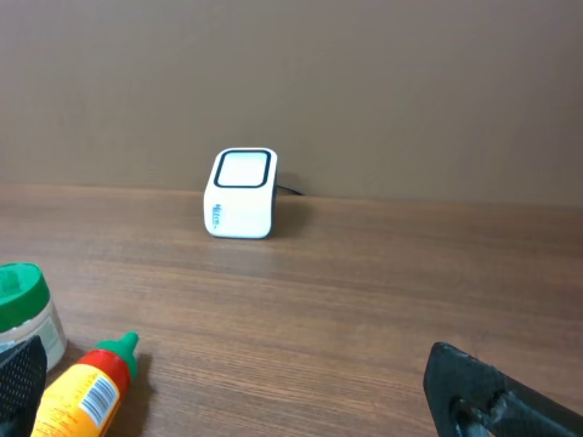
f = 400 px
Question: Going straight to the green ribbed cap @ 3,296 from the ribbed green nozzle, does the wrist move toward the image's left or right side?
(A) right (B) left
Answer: B

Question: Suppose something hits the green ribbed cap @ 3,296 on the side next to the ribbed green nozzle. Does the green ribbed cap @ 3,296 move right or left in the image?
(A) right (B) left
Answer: B

